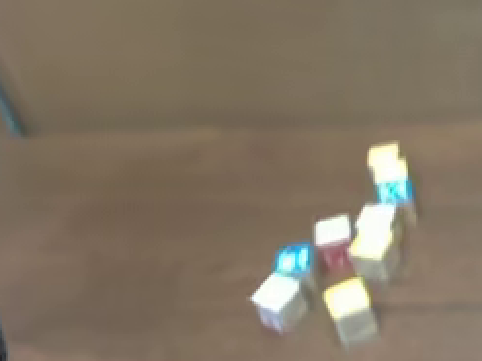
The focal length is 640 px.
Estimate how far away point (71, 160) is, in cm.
92.3
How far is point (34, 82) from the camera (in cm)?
101.9
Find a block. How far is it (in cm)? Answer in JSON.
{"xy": [346, 301], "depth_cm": 48.2}
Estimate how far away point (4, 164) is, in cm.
98.7
